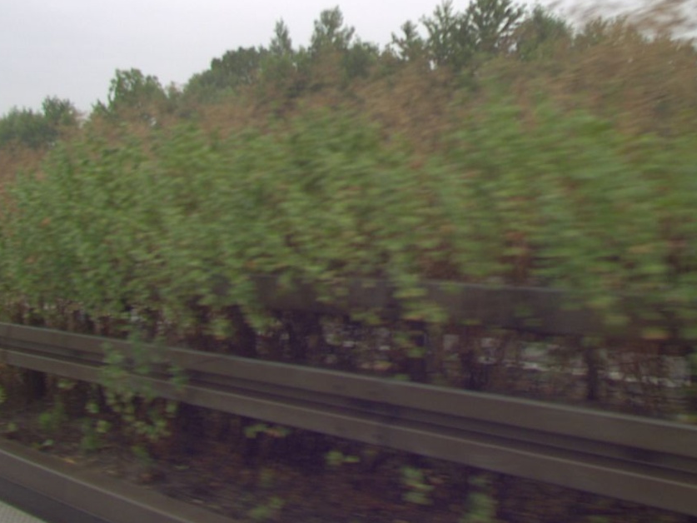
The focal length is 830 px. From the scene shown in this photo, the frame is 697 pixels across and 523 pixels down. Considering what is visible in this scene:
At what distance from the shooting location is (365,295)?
3806mm

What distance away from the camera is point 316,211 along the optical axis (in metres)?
4.43

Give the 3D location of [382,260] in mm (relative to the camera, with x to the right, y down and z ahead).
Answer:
(155, -8, 3668)

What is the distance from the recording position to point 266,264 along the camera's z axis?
4081mm

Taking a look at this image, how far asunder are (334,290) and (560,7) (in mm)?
1647

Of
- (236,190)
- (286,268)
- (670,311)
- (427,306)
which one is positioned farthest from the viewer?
(236,190)

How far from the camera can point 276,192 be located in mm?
4230

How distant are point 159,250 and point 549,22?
2.57 meters

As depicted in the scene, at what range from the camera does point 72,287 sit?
5313 millimetres

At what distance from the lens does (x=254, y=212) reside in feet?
14.4

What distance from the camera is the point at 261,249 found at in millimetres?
4107

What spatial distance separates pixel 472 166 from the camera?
4.01 m

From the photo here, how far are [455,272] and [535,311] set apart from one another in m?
0.43

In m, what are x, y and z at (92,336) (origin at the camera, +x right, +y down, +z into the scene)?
(-3.33, 0.94, 11.00)

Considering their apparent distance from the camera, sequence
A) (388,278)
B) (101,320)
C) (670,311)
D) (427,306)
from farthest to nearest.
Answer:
(101,320), (388,278), (427,306), (670,311)

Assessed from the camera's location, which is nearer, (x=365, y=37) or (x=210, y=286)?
(x=365, y=37)

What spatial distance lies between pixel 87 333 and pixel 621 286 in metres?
8.27

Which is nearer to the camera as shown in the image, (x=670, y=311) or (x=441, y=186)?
(x=670, y=311)

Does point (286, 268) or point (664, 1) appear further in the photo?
point (286, 268)

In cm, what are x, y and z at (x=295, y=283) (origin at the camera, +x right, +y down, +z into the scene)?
(-26, 10, 414)

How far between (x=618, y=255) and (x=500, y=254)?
1.87 ft

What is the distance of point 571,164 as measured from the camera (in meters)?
3.24

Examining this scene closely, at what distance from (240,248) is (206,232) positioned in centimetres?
20
